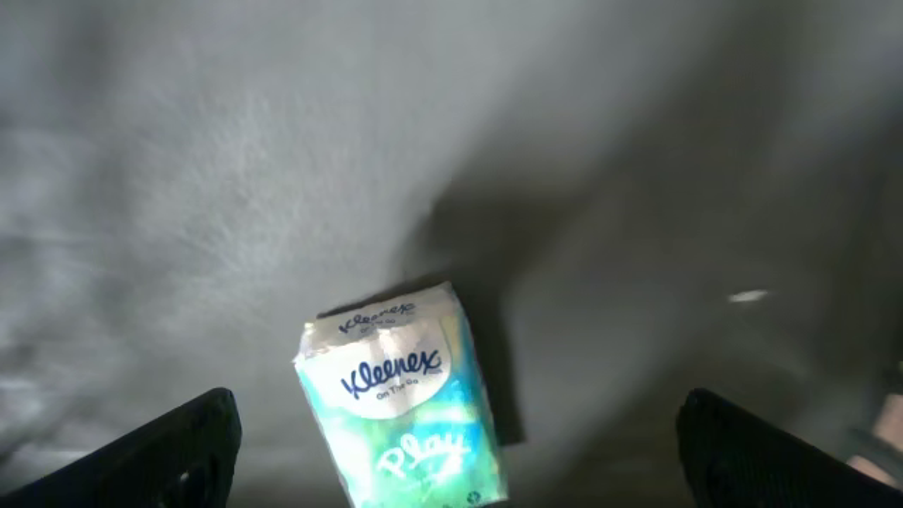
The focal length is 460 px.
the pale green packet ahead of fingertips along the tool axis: 0.03 m
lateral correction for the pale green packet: left: 0.02 m
